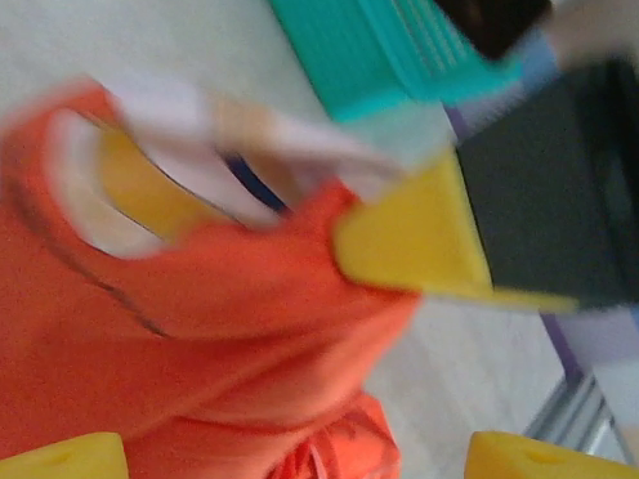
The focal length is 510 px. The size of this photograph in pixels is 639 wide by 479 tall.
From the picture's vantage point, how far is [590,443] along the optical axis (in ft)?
2.079

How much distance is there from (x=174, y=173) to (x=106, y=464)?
0.076 meters

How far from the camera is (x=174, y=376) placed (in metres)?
0.148

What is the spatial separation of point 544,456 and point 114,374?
0.412 ft

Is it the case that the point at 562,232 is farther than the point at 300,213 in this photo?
No

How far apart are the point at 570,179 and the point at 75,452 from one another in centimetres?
11.6

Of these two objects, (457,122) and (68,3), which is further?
(457,122)

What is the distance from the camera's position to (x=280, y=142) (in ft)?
0.436

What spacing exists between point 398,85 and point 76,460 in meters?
0.385

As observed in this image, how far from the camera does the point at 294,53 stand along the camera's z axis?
0.499 metres

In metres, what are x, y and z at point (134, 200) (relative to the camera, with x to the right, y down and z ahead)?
(-0.048, -0.010, 0.130)

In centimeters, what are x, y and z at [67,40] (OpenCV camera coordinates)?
(-17.1, -13.5, 34.0)

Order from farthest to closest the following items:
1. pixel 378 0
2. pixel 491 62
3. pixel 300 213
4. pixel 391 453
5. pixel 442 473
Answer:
1. pixel 378 0
2. pixel 442 473
3. pixel 391 453
4. pixel 491 62
5. pixel 300 213

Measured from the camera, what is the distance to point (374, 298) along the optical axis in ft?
0.437

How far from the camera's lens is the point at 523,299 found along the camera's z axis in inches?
4.66

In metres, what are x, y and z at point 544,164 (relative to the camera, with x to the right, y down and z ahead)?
(0.051, -0.017, 0.120)

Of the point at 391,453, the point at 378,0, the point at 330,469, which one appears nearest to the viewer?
the point at 330,469

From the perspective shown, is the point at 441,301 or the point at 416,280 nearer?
the point at 416,280

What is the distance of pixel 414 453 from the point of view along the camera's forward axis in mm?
426

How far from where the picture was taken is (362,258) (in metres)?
0.132

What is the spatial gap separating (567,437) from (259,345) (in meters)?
0.601

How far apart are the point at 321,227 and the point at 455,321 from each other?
428 millimetres

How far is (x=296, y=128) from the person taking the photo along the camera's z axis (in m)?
0.136
